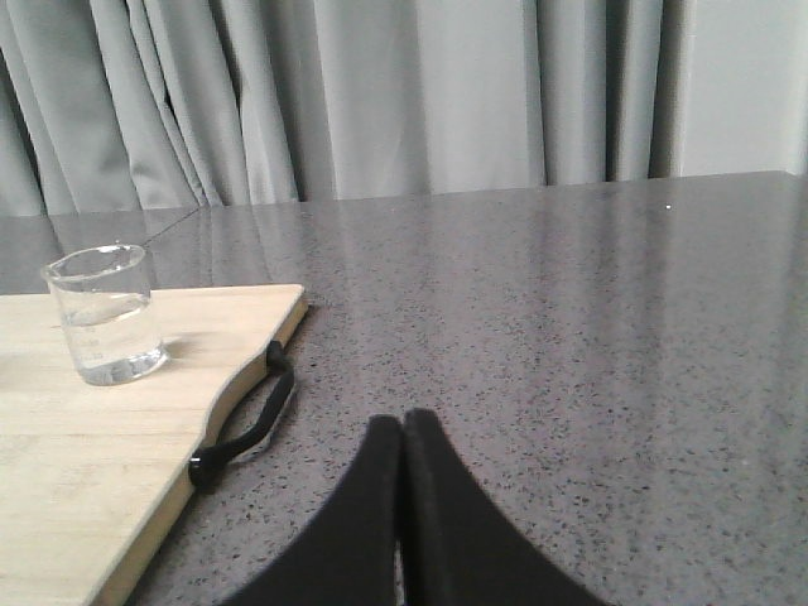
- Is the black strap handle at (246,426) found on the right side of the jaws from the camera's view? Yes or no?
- no
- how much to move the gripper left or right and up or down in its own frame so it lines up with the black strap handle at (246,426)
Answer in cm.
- 7.7 centimetres left and 9.6 centimetres down
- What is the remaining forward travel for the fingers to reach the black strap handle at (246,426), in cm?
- 16.0 centimetres
